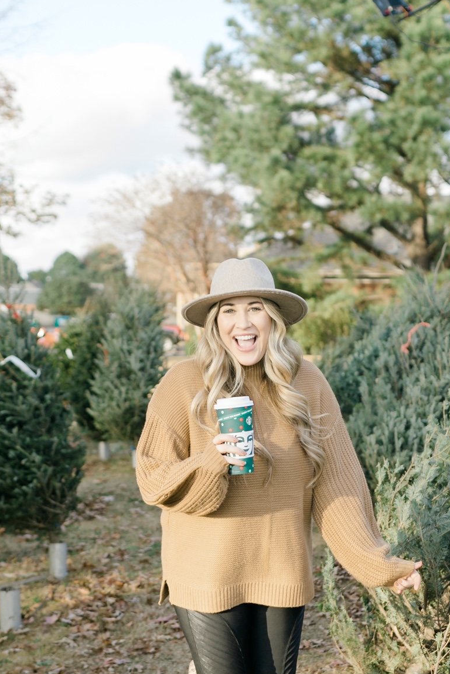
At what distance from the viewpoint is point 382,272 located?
20.1 m

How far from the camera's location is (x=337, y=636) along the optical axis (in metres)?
4.37

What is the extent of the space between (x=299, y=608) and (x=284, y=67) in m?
17.3

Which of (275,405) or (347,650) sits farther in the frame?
(347,650)

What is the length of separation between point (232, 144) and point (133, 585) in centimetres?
1398

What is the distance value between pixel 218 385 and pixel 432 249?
17.1 metres

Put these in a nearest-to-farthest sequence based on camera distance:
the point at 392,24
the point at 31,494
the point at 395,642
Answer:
1. the point at 395,642
2. the point at 31,494
3. the point at 392,24

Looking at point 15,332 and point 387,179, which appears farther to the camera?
point 387,179

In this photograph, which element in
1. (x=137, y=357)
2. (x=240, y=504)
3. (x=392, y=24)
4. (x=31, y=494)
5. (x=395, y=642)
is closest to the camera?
(x=240, y=504)

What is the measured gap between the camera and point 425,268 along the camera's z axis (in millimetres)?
18913

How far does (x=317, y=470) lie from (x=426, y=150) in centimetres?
1455

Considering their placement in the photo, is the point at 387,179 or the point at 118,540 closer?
the point at 118,540

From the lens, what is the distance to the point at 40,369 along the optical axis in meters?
7.53

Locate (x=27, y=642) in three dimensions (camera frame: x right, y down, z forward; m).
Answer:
(-1.37, 2.12, 5.77)

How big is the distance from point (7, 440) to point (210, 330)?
15.1ft

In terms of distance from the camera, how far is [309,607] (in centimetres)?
643

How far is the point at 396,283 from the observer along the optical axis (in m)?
16.8

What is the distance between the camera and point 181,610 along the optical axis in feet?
9.63

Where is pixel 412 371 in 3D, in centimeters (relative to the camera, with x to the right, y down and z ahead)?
(153, 28, 682)

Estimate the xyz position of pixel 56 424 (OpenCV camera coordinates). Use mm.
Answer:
(-1491, 781, 7509)

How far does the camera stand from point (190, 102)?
21.3 metres

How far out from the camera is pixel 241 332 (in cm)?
304

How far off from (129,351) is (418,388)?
6.54 meters
